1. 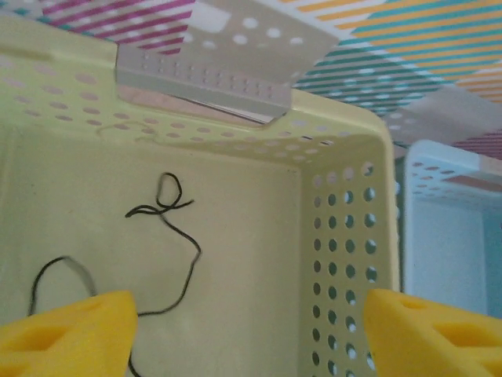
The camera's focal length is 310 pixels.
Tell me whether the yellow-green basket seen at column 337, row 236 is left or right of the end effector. Right
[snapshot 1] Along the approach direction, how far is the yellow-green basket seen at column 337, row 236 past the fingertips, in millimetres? 95mm
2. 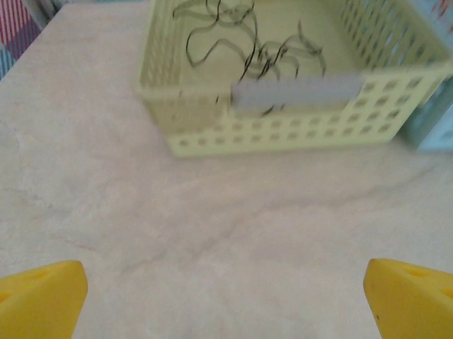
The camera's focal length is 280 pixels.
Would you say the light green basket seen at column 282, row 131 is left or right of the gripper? Right
